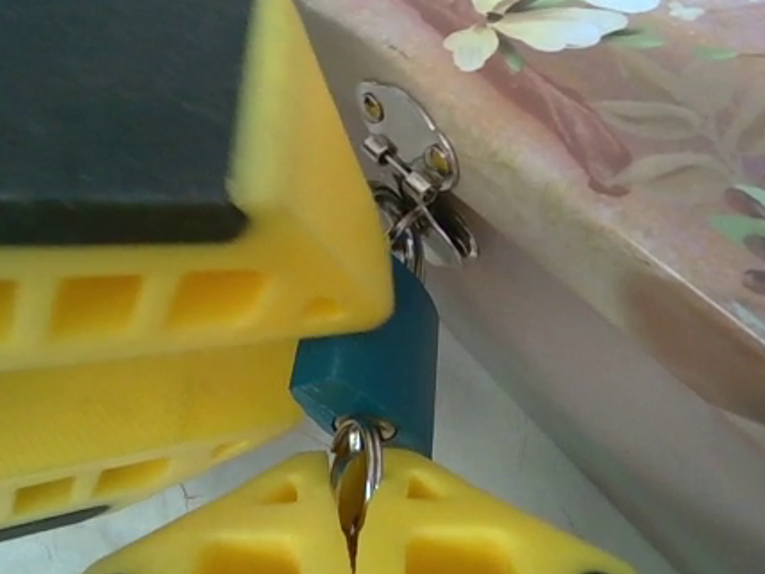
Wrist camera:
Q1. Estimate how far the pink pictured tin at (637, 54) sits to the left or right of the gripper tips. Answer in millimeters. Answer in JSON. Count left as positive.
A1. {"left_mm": -37}

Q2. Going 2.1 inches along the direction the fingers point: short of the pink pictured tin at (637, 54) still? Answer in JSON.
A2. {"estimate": false}

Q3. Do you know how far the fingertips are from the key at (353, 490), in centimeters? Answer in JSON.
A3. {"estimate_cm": 1.4}

